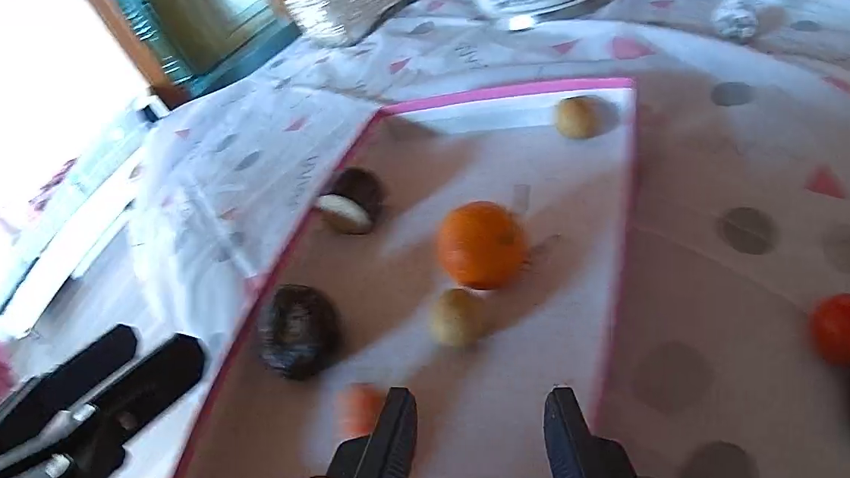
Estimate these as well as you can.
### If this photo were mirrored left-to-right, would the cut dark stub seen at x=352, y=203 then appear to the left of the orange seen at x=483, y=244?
no

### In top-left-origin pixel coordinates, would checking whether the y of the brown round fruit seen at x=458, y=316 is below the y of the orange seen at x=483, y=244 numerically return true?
no

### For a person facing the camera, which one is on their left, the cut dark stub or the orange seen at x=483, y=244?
the orange

